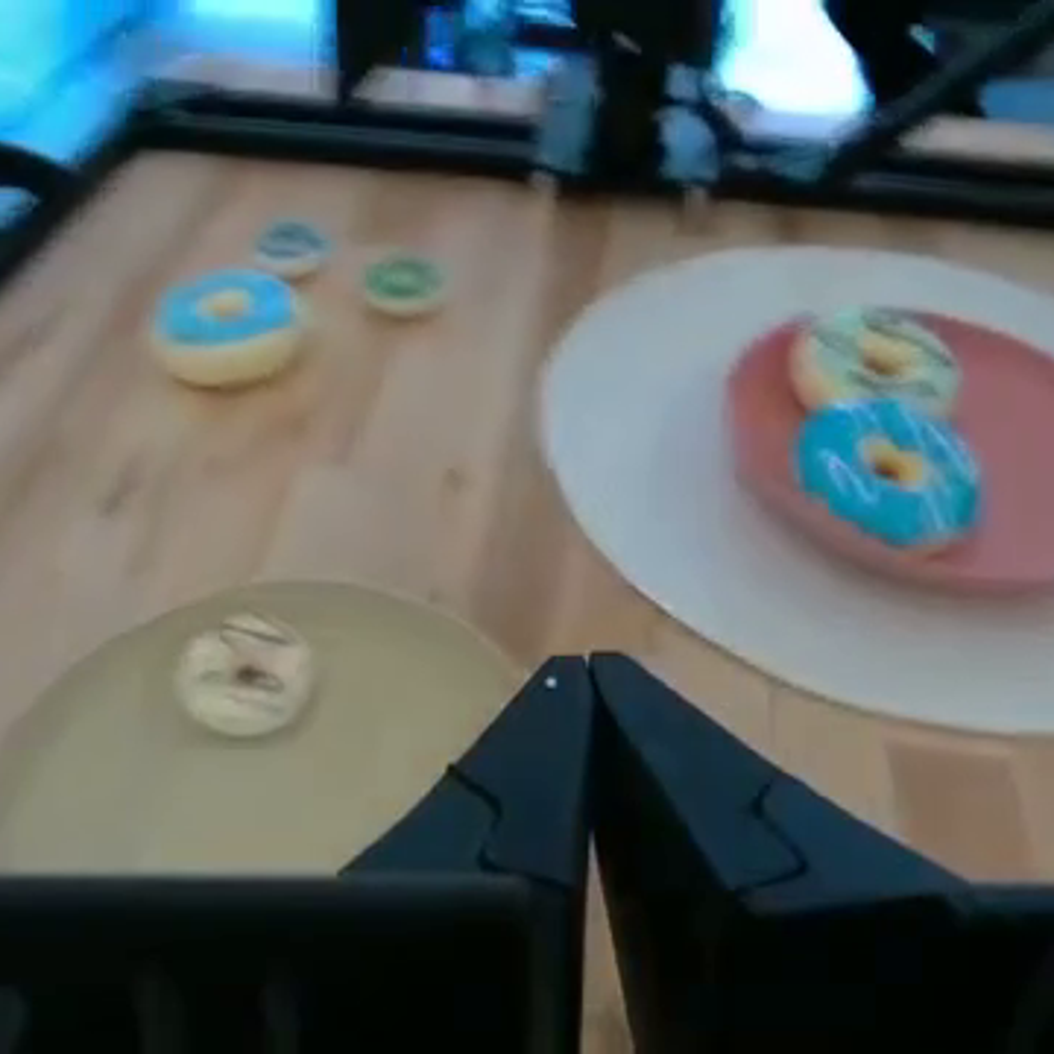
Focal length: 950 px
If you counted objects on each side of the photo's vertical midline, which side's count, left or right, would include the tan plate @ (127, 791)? left
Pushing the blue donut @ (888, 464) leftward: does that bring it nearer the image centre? yes
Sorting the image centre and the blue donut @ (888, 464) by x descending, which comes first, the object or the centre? the object
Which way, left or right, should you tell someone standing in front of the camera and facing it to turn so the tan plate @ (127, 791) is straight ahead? right
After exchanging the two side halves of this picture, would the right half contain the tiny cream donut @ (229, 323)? yes
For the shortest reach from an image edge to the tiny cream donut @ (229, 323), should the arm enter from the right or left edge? left
